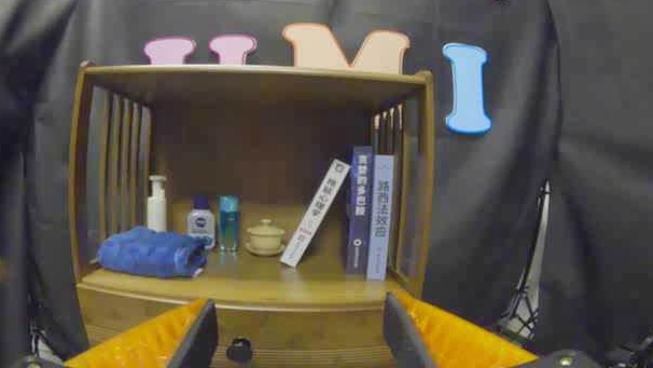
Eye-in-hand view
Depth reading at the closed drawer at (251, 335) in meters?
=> Depth: 0.484 m.
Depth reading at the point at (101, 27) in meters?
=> Depth: 0.766 m.
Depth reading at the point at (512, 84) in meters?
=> Depth: 0.985 m.
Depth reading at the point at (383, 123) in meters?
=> Depth: 0.767 m.
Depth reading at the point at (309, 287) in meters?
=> Depth: 0.570 m.
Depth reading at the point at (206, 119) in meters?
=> Depth: 0.814 m.
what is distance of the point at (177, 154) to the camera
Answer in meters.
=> 0.810 m, roughly.
